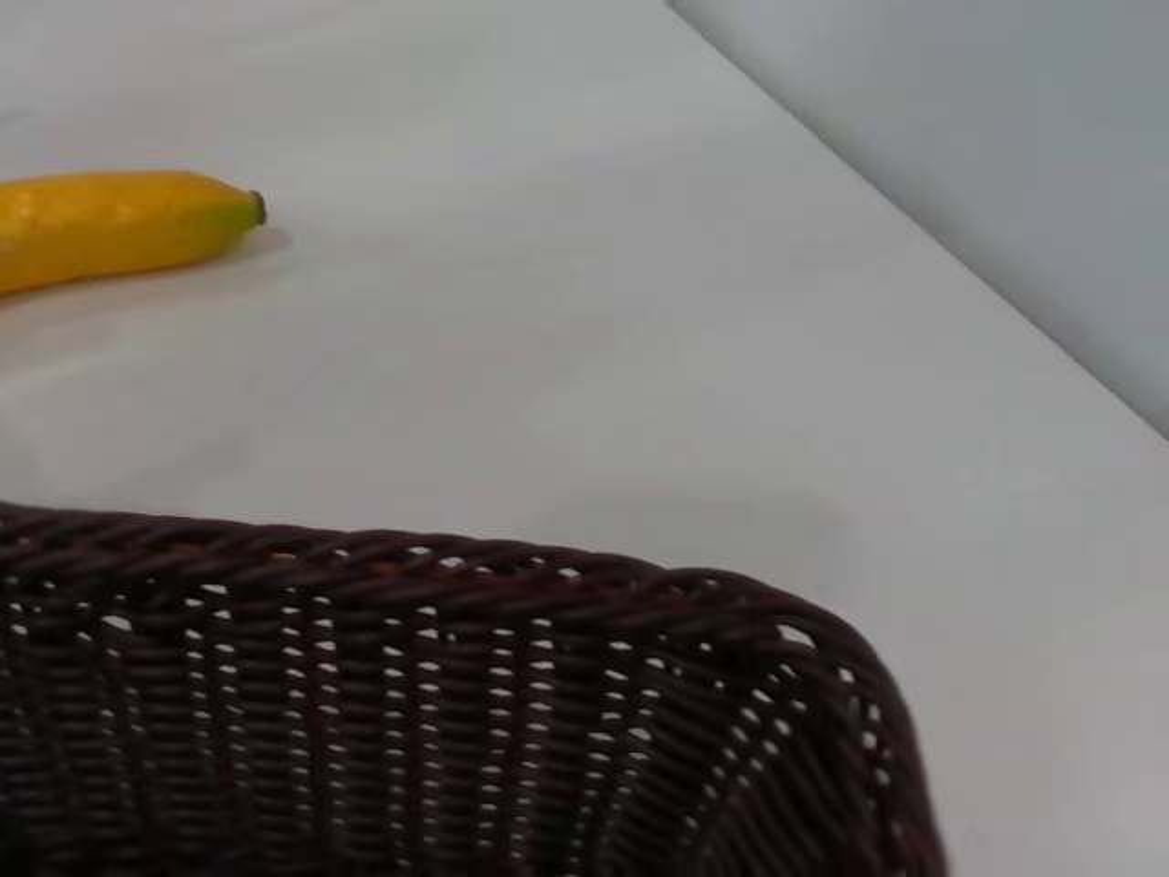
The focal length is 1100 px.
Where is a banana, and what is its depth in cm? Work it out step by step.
Pixel: (75, 227)
Opposite edges: (120, 172), (136, 271)
Apparent span = sqrt((136 - 120)**2 + (271 - 172)**2) = 100 px
Actual span ~ 3.7 cm
Distance from the camera = focal length * actual span / apparent span = 1100 * 3.7 / 100 = 40.7 cm
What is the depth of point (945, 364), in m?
0.428
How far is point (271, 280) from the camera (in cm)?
44.7
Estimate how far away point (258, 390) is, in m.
0.408
